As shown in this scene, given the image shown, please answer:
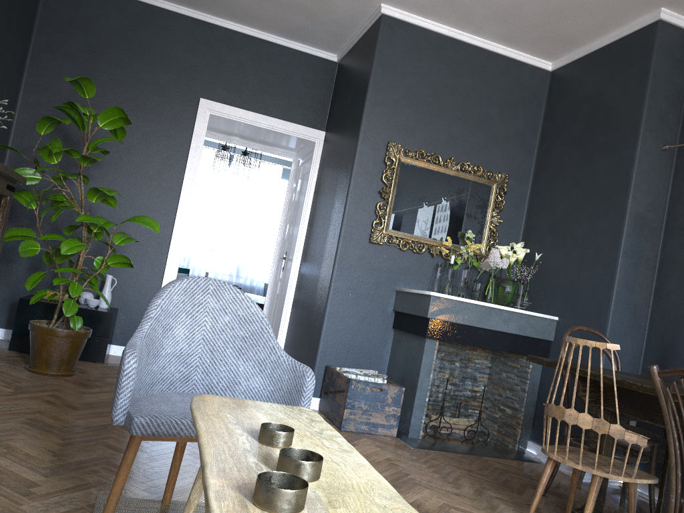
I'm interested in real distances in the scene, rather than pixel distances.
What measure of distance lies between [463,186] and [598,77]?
1.21 meters

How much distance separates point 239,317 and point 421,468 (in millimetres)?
1596

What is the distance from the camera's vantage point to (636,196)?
3737 mm

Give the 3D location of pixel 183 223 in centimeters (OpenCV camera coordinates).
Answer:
(-135, -36, 505)

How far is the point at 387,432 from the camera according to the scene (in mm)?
3805

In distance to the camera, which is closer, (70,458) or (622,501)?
(70,458)

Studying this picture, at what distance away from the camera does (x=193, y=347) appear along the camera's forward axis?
2081 mm

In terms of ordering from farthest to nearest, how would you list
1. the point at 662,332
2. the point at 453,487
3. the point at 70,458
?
the point at 662,332, the point at 453,487, the point at 70,458

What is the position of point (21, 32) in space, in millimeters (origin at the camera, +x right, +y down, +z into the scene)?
(-2412, -1759, 4460)

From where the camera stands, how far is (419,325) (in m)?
4.00

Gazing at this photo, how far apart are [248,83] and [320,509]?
193 inches

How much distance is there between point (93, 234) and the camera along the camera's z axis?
3847 millimetres

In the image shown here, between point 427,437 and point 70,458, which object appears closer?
point 70,458

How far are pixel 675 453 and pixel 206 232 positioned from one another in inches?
333

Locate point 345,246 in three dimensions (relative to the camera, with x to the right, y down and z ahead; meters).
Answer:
(0.03, -0.14, 4.33)

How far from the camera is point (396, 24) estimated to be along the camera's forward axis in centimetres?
443

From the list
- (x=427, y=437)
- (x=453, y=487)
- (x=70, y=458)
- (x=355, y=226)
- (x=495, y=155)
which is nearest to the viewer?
(x=70, y=458)

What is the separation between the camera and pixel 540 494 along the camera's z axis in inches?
93.5

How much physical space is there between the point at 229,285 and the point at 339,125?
3080 millimetres

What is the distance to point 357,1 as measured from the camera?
4.39 meters

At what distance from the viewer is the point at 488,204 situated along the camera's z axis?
4647 mm

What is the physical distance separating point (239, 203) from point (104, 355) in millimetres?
5554
